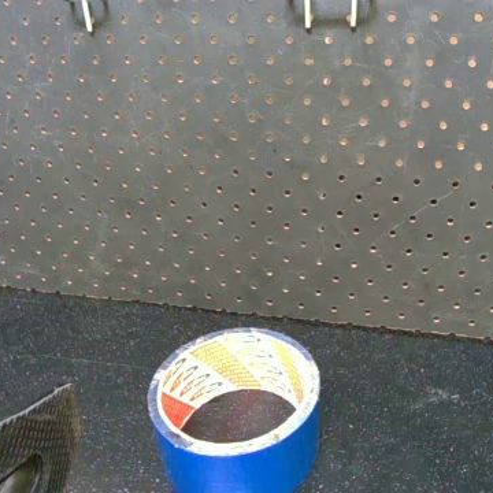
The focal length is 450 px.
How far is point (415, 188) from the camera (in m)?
0.304
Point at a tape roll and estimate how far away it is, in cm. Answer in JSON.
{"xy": [233, 395], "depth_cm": 29.6}
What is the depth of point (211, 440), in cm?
26.8
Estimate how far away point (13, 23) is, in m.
0.319
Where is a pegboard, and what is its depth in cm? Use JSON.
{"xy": [440, 170], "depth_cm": 29.6}
